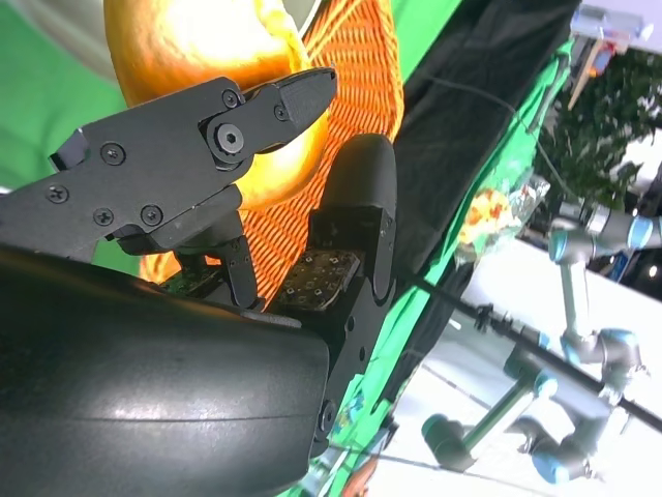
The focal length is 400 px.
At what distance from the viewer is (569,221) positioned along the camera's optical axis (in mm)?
1077

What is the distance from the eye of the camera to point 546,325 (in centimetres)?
173.2

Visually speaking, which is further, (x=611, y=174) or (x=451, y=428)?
(x=611, y=174)

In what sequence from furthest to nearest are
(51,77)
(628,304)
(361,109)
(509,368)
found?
(628,304)
(509,368)
(361,109)
(51,77)

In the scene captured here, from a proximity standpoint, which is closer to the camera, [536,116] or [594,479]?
[536,116]

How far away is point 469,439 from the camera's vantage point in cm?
135.1

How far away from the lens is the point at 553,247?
146.7 centimetres

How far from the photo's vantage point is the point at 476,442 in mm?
1327

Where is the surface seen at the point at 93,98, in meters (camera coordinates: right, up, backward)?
(-0.152, 0.093, -0.250)

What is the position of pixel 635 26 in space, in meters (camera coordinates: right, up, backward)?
(0.718, 0.529, -0.954)

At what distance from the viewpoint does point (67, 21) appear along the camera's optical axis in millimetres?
214

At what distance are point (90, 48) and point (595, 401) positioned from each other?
1.795 m

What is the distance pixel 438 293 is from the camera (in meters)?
0.814

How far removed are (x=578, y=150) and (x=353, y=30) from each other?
4.564m

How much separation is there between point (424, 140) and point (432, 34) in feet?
1.341

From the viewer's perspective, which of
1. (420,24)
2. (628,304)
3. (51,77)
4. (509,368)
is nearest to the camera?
(51,77)

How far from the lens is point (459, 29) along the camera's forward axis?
3.370 ft

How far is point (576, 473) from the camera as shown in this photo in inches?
56.34

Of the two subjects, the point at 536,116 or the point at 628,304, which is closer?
the point at 536,116

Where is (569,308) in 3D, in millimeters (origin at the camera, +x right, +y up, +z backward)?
(879, -228, -1500)

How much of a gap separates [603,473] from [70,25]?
1920mm

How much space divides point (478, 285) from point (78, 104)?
1.840 meters

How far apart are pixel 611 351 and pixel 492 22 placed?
1.206 metres
